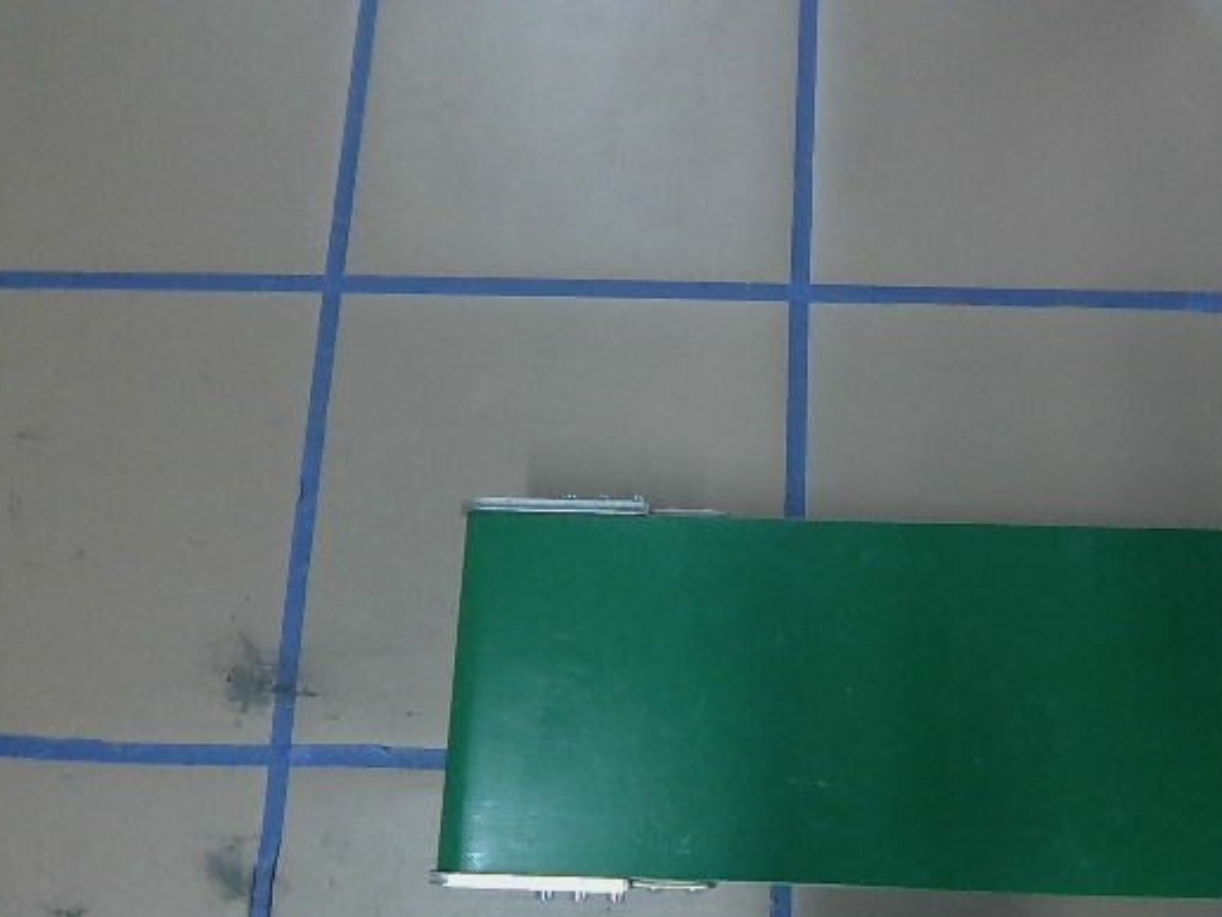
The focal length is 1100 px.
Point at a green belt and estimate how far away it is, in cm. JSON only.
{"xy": [998, 709], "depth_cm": 45.0}
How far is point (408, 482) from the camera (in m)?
0.552
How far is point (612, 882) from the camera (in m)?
0.439
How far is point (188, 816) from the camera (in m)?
0.523
